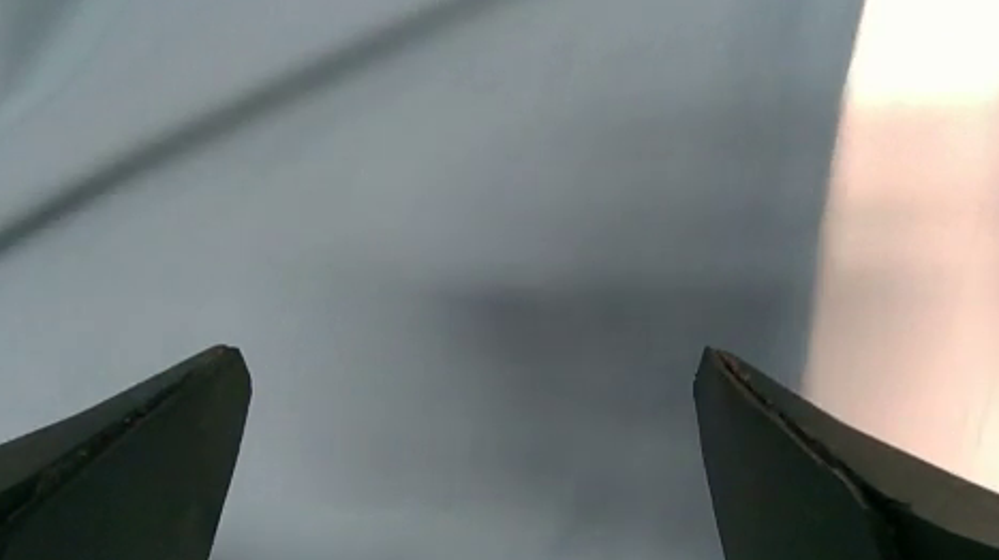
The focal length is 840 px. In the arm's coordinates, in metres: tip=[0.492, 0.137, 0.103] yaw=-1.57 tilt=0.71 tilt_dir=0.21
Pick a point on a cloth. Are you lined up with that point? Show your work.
Cloth: at (403, 75)
Where the gripper would land if it went straight down: (541, 271)
Gap right in the picture ≈ -0.040 m
Gap up in the picture ≈ 0.054 m
Picture right, in the arm's axes = (cos(yaw), sin(yaw)) = (cos(-1.57), sin(-1.57)) = (0.001, -1.000)
Picture up, in the arm's axes = (-sin(yaw), cos(yaw)) = (1.000, 0.001)
Move = gap right * picture right + gap up * picture up = -0.040 * (0.001, -1.000) + 0.054 * (1.000, 0.001) = (0.054, 0.040) m
Goal = tip + move = (0.492, 0.137) + (0.054, 0.040) = (0.546, 0.177) m
Distance to move = sqrt(0.054^2 + 0.040^2) = 0.067 m
Lined up (within 0.02 m)? 0.067 >= 0.02, so no
